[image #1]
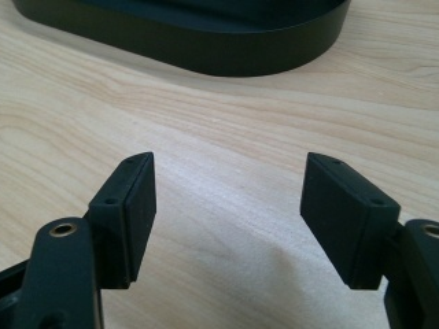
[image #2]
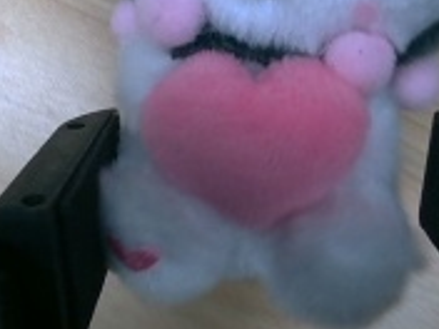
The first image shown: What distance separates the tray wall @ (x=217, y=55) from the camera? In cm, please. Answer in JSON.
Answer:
{"value_cm": 17.4}
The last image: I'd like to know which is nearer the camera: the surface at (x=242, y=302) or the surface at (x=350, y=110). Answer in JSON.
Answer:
{"value": "surface at (x=350, y=110)"}
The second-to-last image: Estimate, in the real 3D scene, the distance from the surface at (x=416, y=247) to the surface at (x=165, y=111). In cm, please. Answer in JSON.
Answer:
{"value_cm": 13.7}
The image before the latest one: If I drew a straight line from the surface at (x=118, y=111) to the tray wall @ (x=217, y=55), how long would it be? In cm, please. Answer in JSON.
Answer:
{"value_cm": 6.7}
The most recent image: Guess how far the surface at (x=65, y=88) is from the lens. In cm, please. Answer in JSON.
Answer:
{"value_cm": 12.2}
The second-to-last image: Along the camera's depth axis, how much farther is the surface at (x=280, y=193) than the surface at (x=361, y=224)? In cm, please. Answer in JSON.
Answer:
{"value_cm": 6.4}
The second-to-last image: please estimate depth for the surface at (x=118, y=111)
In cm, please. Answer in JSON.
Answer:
{"value_cm": 17.2}
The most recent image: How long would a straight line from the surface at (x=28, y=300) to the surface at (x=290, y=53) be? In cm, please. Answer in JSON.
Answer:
{"value_cm": 4.8}
